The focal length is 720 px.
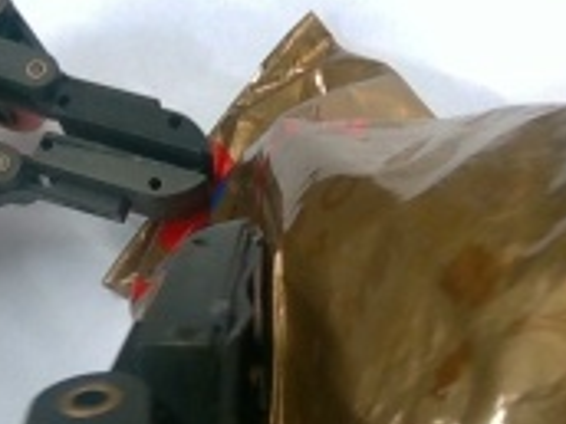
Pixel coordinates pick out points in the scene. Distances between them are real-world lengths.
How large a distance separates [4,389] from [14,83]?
9.6 cm

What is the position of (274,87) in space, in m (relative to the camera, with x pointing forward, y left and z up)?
(0.193, 0.002, 0.033)

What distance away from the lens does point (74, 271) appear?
0.226 metres

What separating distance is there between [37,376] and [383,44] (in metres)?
0.140

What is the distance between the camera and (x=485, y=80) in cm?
17.8

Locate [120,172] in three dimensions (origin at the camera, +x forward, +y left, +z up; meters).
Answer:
(0.176, 0.039, 0.009)

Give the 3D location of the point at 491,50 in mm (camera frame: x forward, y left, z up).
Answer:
(181, -53, 41)

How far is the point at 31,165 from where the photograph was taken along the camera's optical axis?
176mm

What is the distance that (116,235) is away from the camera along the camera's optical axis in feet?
0.732

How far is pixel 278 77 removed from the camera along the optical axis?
0.194m

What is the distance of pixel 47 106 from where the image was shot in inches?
7.21

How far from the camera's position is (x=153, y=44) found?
25.1 centimetres

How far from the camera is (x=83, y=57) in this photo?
0.268 m

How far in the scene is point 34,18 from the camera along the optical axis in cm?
29.6

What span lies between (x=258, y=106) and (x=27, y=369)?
0.107 meters
